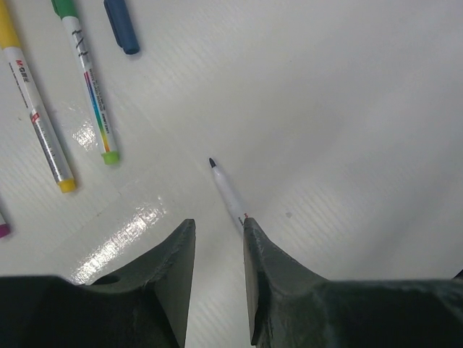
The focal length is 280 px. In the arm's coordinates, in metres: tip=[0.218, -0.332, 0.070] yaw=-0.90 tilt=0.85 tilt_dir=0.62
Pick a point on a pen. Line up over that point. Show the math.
Pen: pixel (37, 114)
Where the gripper would land: (218, 212)
Offset right in the picture ≈ -0.119 m
Offset up in the picture ≈ 0.066 m
Picture right, in the arm's axes = (cos(yaw), sin(yaw)) = (cos(-0.90), sin(-0.90)) = (0.622, -0.783)
Picture up, in the arm's axes = (-sin(yaw), cos(yaw)) = (0.783, 0.622)
Move = offset right * picture right + offset up * picture up = -0.119 * (0.622, -0.783) + 0.066 * (0.783, 0.622) = (-0.022, 0.134) m
New position = tip + move = (0.218, -0.332) + (-0.022, 0.134) = (0.196, -0.198) m
Length of the move = sqrt((-0.022)^2 + 0.134^2) = 0.136 m
Lined up already (within 0.02 m)? 0.136 >= 0.02, so no
